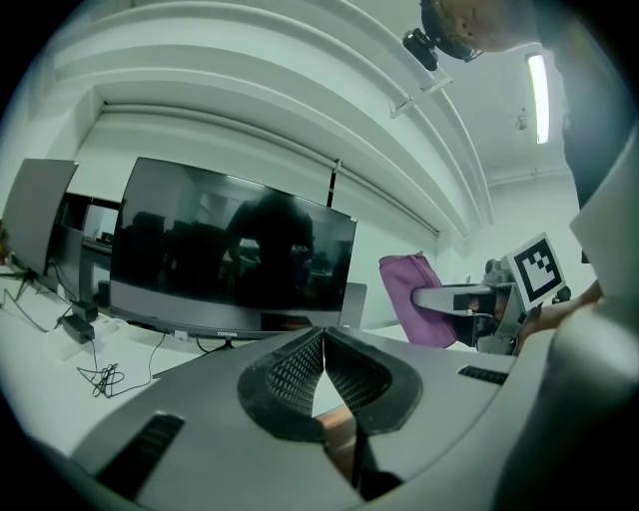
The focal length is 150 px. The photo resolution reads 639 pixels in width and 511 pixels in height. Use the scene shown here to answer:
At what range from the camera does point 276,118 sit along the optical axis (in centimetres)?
61.9

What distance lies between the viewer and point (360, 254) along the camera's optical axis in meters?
1.054

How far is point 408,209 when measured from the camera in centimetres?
135.5

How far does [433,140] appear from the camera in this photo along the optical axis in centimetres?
75.5

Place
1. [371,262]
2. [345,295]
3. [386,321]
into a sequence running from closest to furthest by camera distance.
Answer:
[345,295] < [371,262] < [386,321]

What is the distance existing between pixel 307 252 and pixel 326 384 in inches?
13.64

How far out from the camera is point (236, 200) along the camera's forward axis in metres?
0.292

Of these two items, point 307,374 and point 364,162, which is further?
point 364,162

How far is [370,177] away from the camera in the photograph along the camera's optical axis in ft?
3.370

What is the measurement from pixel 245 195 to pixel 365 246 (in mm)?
927

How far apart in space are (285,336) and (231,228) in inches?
11.15

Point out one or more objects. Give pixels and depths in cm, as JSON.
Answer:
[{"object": "purple cloth", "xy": [411, 309], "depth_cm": 18.2}]

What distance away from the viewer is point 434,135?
0.700 m

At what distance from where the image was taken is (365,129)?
790 mm

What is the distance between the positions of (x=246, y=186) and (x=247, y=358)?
340mm

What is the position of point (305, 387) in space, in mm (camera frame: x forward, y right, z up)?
(77, -10, -85)

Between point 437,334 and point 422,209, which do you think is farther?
point 422,209

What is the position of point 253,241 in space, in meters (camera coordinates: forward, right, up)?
(0.314, -0.148, 0.029)
